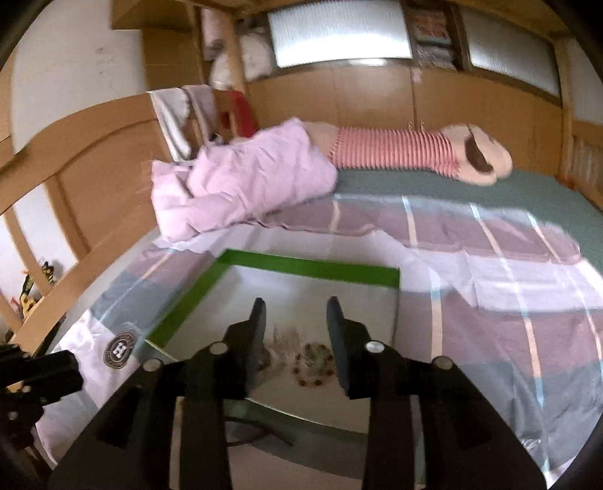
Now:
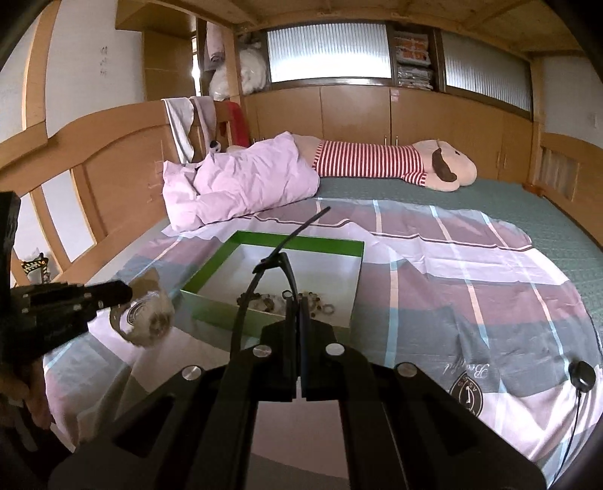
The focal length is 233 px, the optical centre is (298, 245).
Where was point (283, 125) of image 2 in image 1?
[294, 112]
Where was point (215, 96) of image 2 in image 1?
[217, 86]
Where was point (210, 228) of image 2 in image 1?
[205, 238]
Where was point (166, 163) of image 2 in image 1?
[155, 163]
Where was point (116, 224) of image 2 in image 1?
[99, 237]
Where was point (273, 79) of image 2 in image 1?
[280, 64]
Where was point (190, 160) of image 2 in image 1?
[186, 157]
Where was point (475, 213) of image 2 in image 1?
[520, 213]
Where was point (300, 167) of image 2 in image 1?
[313, 159]
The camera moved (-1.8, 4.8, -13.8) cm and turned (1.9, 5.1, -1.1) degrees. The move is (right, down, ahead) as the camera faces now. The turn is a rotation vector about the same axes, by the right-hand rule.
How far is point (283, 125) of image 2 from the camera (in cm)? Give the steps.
In image 1: (294, 112)
Lens distortion: too large to triangulate
Estimated depth ~ 121.0 cm
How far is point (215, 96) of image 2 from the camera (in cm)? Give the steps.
In image 1: (217, 86)
Lens distortion: too large to triangulate
Estimated depth ~ 113.3 cm
